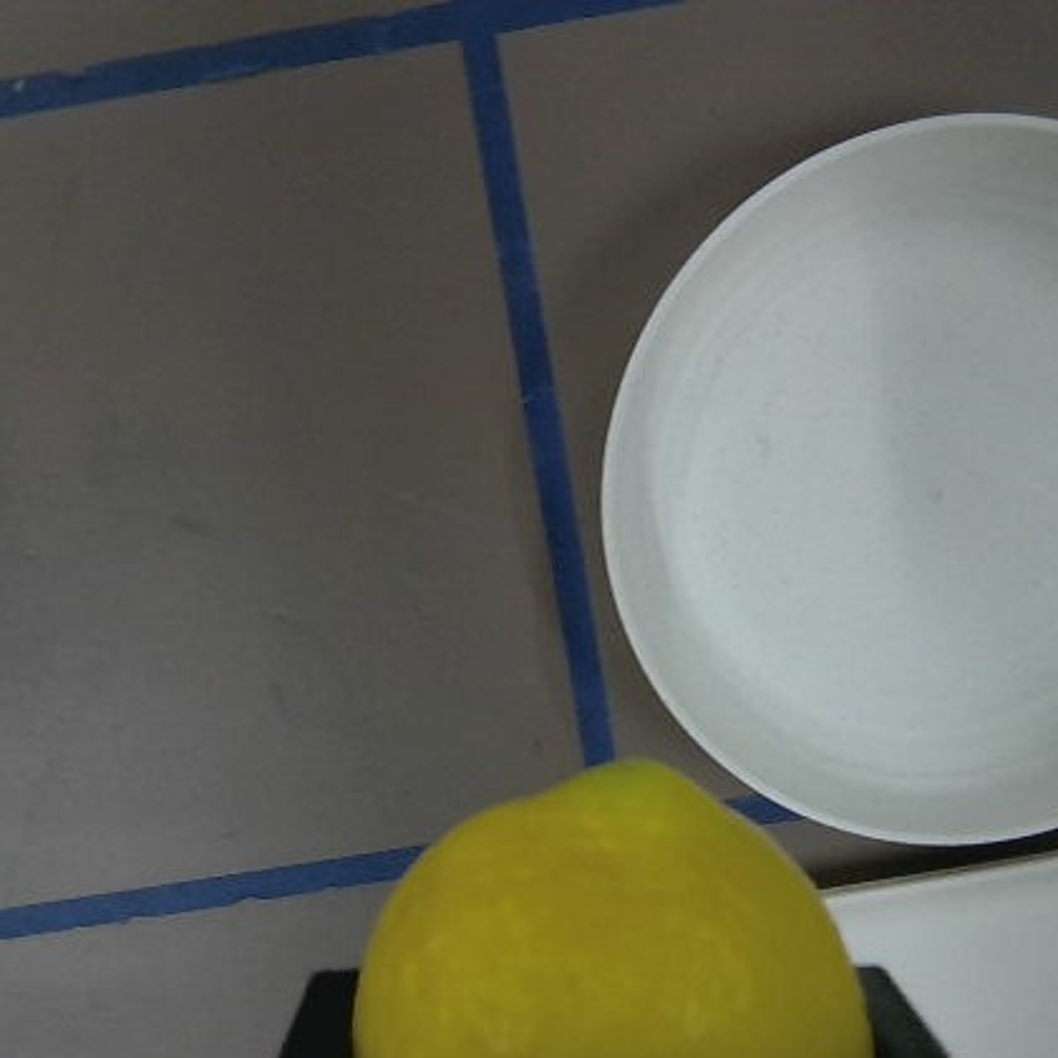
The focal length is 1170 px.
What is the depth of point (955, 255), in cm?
32.7
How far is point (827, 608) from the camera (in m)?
0.347
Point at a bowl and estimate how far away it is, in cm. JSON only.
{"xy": [961, 442], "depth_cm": 33.9}
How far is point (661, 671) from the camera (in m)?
0.330
